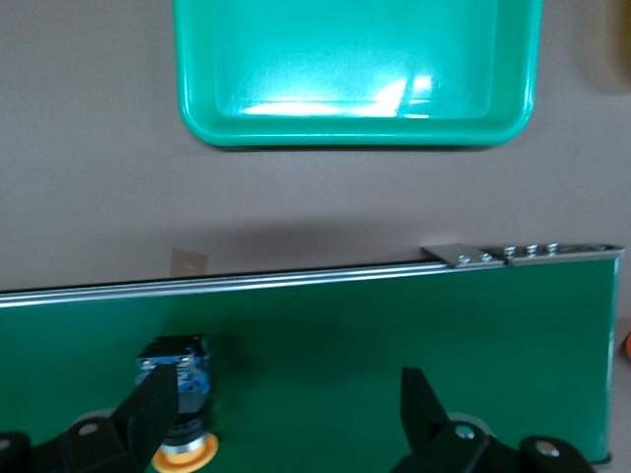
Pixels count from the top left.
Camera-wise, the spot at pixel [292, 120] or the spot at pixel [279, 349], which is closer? The spot at pixel [279, 349].
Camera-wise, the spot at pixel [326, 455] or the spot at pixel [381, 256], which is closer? The spot at pixel [326, 455].
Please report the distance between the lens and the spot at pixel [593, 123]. 0.297 m.
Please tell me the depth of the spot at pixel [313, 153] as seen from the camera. 0.297 m.
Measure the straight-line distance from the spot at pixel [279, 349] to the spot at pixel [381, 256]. 0.114 m.
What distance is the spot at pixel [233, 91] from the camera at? 0.287 m.
